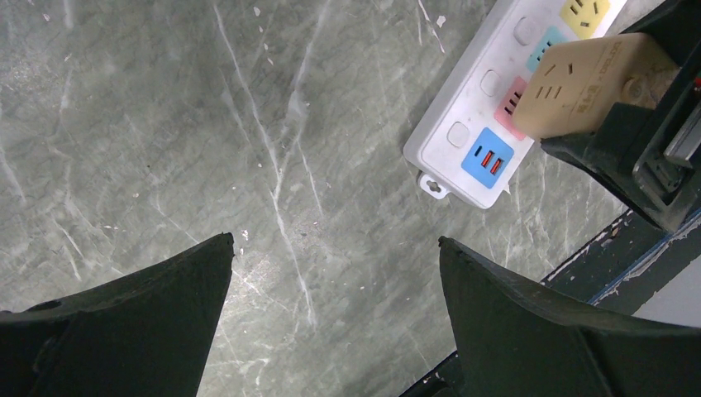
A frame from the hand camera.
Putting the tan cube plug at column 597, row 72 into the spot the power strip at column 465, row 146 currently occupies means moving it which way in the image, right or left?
left
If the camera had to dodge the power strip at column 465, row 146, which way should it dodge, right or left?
left
